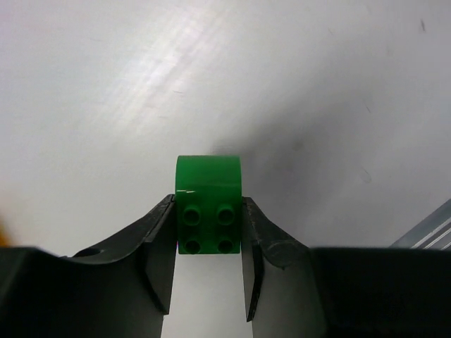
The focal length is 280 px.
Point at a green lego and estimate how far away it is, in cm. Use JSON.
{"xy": [207, 179], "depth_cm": 13.5}
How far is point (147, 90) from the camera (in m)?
0.18
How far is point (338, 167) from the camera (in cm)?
19.1
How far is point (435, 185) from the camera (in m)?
0.19
